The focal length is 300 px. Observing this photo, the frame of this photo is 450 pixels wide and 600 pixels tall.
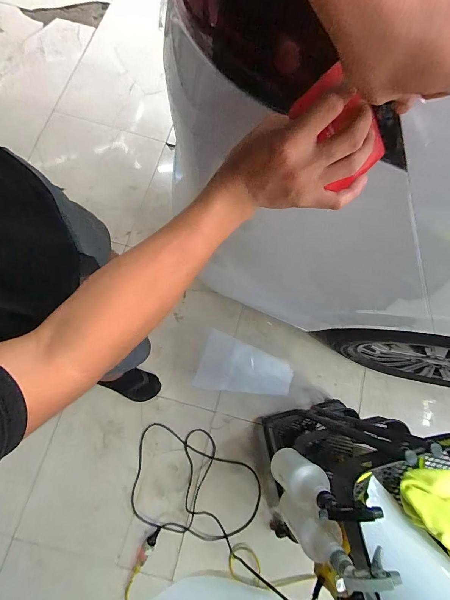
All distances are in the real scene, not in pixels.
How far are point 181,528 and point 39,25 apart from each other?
2585 millimetres

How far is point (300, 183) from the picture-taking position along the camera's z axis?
10.84 inches

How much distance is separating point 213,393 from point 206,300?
0.39m

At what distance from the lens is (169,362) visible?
1.25m

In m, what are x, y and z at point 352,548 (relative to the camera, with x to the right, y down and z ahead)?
(0.227, 0.443, 0.532)

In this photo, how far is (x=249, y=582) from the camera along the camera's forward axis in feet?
3.43

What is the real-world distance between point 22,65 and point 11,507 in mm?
2085

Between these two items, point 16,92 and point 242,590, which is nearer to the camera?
point 242,590

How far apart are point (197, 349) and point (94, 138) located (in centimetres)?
116.8

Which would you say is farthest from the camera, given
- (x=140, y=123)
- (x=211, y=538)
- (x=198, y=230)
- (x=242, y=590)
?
(x=140, y=123)

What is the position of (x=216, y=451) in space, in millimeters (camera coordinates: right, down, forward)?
(-35, 601, 1182)

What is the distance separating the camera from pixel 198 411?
121.5 centimetres

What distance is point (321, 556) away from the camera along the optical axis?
0.55m

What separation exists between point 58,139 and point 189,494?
1695 millimetres

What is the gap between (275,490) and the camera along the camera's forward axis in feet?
3.71

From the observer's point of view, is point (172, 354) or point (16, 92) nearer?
point (172, 354)

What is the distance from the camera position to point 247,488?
1152 millimetres

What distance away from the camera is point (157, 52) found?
1.60 metres

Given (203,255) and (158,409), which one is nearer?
(203,255)

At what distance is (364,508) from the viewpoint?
490mm

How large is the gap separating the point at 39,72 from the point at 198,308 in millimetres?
1562

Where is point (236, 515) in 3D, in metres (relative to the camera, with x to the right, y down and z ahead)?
(0.041, 0.742, 1.027)

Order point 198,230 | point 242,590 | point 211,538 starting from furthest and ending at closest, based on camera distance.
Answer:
point 242,590 → point 211,538 → point 198,230
